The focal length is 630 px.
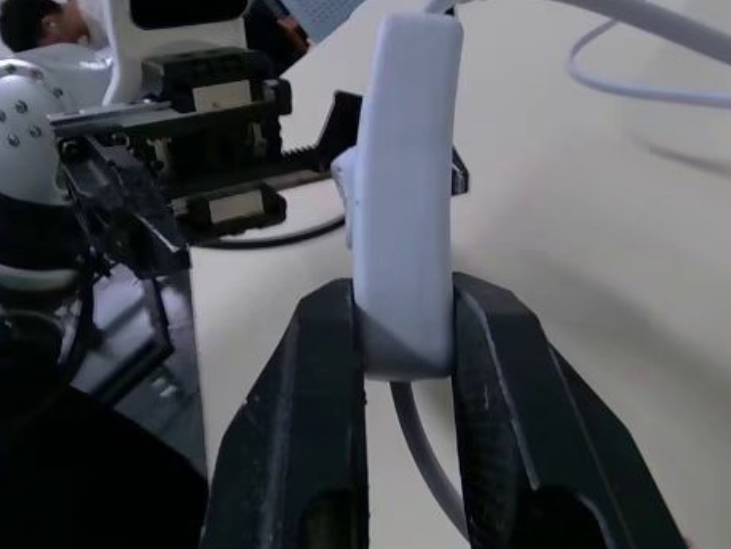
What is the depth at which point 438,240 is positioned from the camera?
0.291ft

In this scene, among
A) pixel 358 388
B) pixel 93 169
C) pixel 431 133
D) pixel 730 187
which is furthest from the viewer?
pixel 730 187

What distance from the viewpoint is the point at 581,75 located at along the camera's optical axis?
34.1 cm

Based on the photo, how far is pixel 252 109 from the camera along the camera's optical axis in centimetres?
19.5

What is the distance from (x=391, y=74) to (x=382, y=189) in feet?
0.07

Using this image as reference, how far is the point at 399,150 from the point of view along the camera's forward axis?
0.305 feet

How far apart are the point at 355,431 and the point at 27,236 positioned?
28.9cm

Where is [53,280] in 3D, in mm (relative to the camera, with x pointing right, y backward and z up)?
(-161, -316, -3)

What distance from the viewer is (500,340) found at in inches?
2.91

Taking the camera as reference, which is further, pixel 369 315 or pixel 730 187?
pixel 730 187

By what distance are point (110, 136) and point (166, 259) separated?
6.6 cm

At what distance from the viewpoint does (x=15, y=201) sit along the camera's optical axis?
28.7cm

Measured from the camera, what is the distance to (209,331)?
43.8cm

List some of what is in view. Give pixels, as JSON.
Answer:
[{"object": "person", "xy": [40, 16]}]

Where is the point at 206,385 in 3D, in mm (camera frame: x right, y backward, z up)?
(-102, -405, -71)

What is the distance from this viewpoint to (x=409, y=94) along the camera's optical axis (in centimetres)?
9.6

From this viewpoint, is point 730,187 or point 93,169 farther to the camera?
point 730,187

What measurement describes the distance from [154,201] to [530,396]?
0.346 ft
